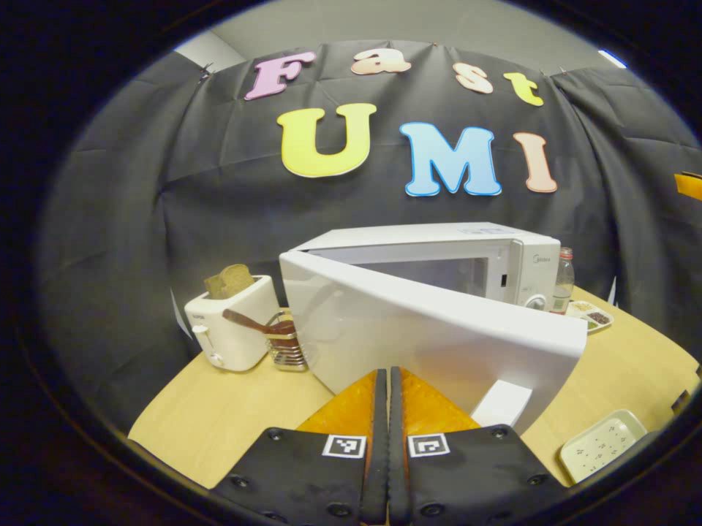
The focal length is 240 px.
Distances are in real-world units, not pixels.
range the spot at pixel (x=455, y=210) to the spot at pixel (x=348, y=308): 697 mm
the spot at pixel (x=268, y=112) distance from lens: 678 mm
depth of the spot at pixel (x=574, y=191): 608 mm
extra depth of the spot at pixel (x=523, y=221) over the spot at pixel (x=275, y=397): 335 mm
